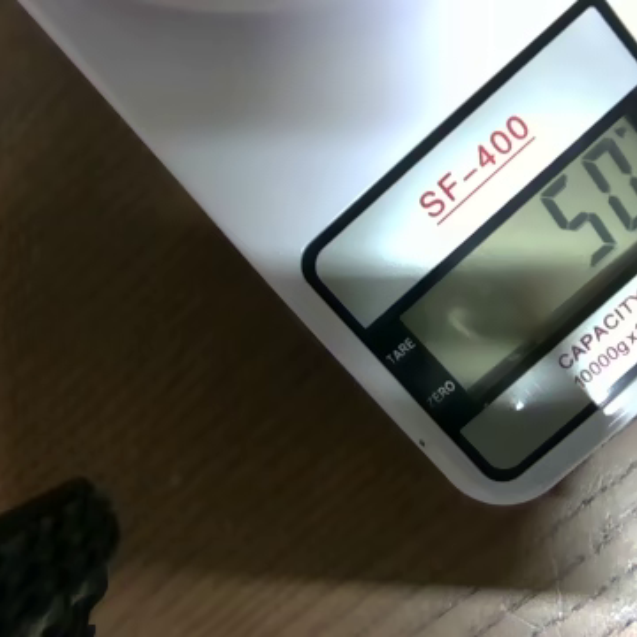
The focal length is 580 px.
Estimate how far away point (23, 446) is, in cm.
12.7
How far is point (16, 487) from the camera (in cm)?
12.7
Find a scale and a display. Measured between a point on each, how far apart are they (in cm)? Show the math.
Scale: at (526, 186), depth ≈ 9.9 cm
Display: at (549, 257), depth ≈ 10.0 cm
Difference in the image plane ≈ 1.3 cm
Depth difference = 10.0 - 9.9 = 0.1 cm
Total distance = √(difference in the image plane² + depth difference²) = √(1.3² + 0.1²) = 1.3 cm
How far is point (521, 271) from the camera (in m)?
0.10
